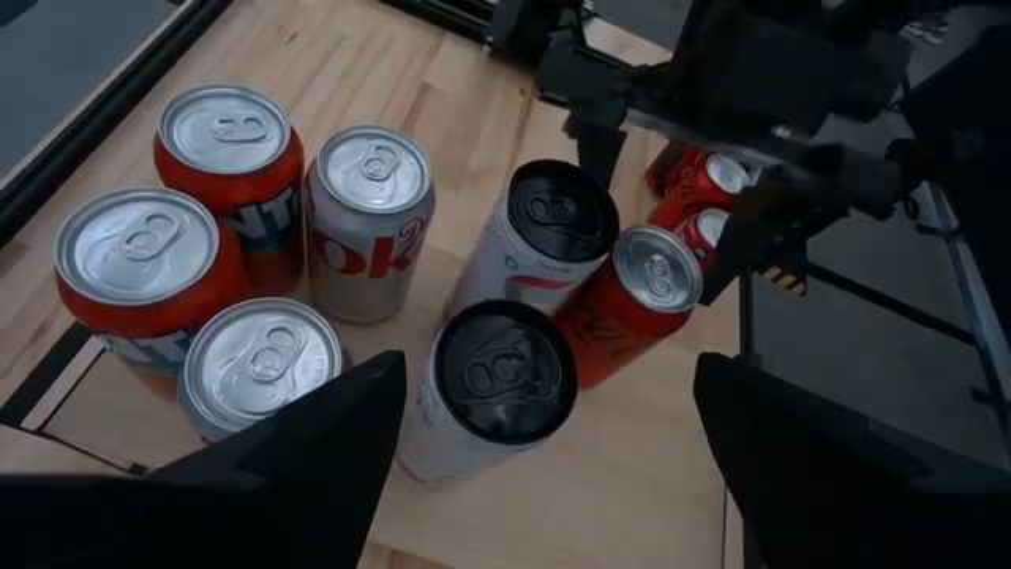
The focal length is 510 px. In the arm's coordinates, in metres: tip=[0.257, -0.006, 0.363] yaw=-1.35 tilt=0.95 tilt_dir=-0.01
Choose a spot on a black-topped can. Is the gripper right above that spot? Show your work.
Black-topped can: pixel (493, 403)
Going straight down, the gripper lands at: (408, 524)
Offset right in the image ≈ 0.005 m
Offset up in the image ≈ 0.019 m
Image right, in the arm's axes = (cos(yaw), sin(yaw)) = (cos(-1.35), sin(-1.35)) = (0.219, -0.976)
Image up, in the arm's axes = (-sin(yaw), cos(yaw)) = (0.976, 0.219)
Move = offset right · image right + offset up · image up = 0.005 · (0.219, -0.976) + 0.019 · (0.976, 0.219) = (0.020, -0.001) m
Goal = tip + move = (0.257, -0.006) + (0.020, -0.001) = (0.277, -0.007) m
Distance to move = √(0.020² + (-0.001)²) = 0.02002 m
Lined up (within 0.02 m)? 0.02002 ≥ 0.02, so no
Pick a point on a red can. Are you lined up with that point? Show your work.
Red can: pixel (634, 302)
Going straight down, the gripper lands at: (408, 524)
Offset right in the image ≈ 0.083 m
Offset up in the image ≈ 0.088 m
Image right, in the arm's axes = (cos(yaw), sin(yaw)) = (cos(-1.35), sin(-1.35)) = (0.219, -0.976)
Image up, in the arm's axes = (-sin(yaw), cos(yaw)) = (0.976, 0.219)
Move = offset right · image right + offset up · image up = 0.083 · (0.219, -0.976) + 0.088 · (0.976, 0.219) = (0.104, -0.062) m
Goal = tip + move = (0.257, -0.006) + (0.104, -0.062) = (0.361, -0.068) m
Distance to move = √(0.104² + (-0.062)²) = 0.121 m
Lined up (within 0.02 m)? 0.121 ≥ 0.02, so no
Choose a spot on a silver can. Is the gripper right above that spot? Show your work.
Silver can: pixel (269, 353)
Going straight down, the gripper lands at: (408, 524)
Offset right in the image ≈ -0.073 m
Offset up in the image ≈ 0.038 m
Image right, in the arm's axes = (cos(yaw), sin(yaw)) = (cos(-1.35), sin(-1.35)) = (0.219, -0.976)
Image up, in the arm's axes = (-sin(yaw), cos(yaw)) = (0.976, 0.219)
Move = offset right · image right + offset up · image up = -0.073 · (0.219, -0.976) + 0.038 · (0.976, 0.219) = (0.021, 0.080) m
Goal = tip + move = (0.257, -0.006) + (0.021, 0.080) = (0.278, 0.074) m
Distance to move = √(0.021² + 0.080²) = 0.083 m
Lined up (within 0.02 m)? 0.083 ≥ 0.02, so no
